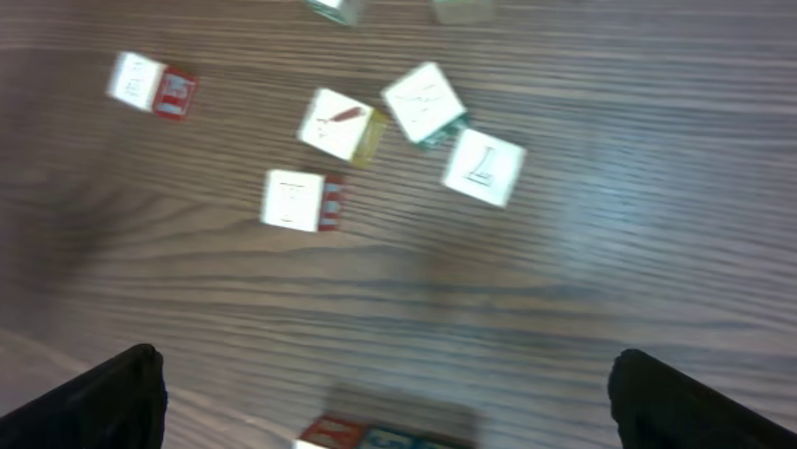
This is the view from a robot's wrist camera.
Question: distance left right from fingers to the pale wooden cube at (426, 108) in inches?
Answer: 0.5 right

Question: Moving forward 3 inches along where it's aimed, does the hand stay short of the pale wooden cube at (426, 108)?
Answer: Yes.

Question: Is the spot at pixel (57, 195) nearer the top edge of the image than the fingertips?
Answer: Yes.

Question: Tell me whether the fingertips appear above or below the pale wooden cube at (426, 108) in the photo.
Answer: Below.

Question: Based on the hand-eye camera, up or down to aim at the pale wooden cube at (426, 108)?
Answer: up

